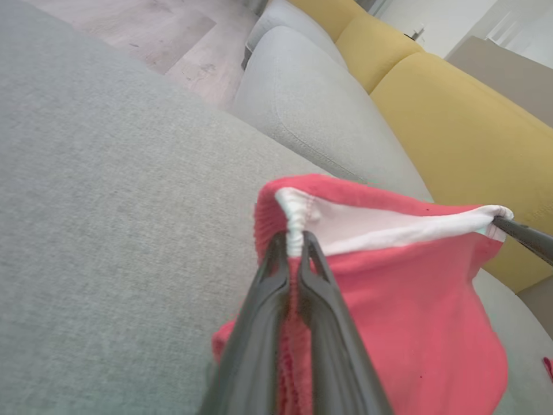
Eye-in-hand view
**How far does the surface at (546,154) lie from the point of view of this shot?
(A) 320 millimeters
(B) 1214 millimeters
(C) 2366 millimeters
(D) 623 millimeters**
D

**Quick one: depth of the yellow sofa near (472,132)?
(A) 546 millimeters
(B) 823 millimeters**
B

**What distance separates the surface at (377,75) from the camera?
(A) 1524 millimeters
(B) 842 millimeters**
A

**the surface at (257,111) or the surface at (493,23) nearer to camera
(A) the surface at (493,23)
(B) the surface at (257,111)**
B

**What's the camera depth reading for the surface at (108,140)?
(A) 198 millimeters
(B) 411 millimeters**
A

